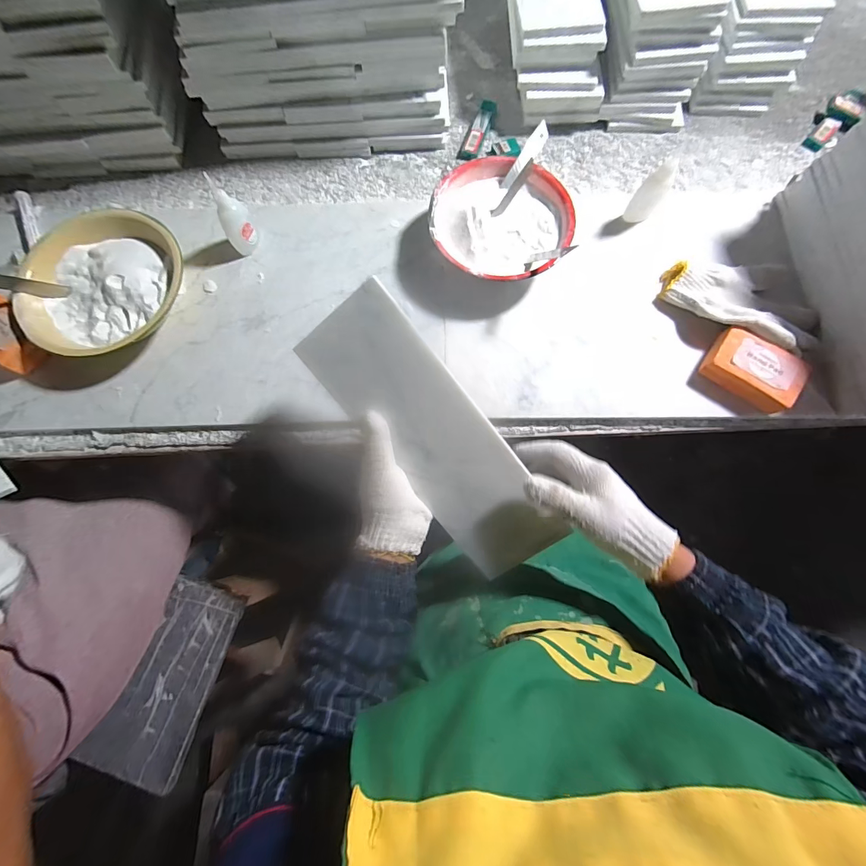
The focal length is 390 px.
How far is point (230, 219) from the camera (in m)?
0.450
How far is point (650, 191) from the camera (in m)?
0.458
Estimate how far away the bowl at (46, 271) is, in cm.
46.9
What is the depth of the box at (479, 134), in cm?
55.0
